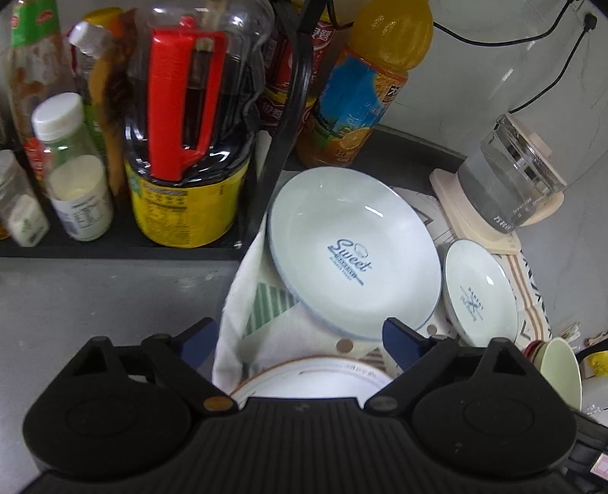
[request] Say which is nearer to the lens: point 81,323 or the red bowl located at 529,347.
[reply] point 81,323
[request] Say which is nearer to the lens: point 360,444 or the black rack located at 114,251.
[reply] point 360,444
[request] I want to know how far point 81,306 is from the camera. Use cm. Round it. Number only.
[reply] 19
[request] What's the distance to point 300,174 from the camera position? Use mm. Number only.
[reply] 283
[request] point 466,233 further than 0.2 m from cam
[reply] yes
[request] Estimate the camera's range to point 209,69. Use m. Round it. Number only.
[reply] 0.12
